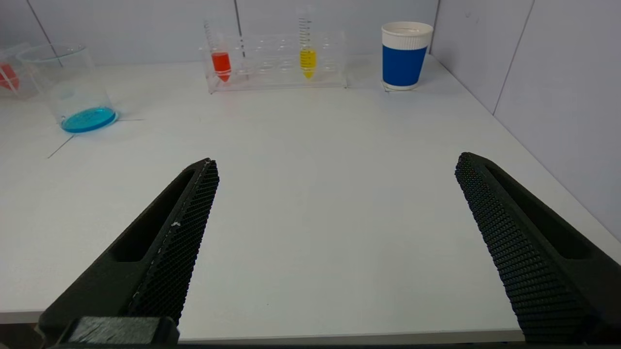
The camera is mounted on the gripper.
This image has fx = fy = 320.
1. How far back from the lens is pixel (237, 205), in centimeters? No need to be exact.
31 centimeters
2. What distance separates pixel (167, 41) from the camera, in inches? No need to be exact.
26 inches
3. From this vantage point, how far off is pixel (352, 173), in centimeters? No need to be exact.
35 centimeters
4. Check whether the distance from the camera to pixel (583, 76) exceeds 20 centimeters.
yes
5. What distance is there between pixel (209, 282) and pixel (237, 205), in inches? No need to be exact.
3 inches
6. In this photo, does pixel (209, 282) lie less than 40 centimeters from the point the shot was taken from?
yes
